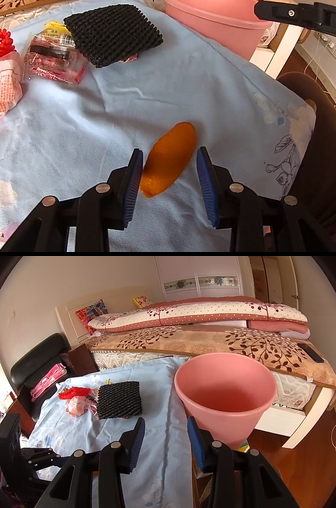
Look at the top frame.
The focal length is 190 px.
- Please tell me the depth of the blue cloth at (138, 100) as seen from the camera.
- 0.175 metres
- From this photo, how wide is the orange peel at (169, 158)?
- 0.028 metres
- Guess how far the orange peel at (169, 158) is from the lens.
- 0.121 metres
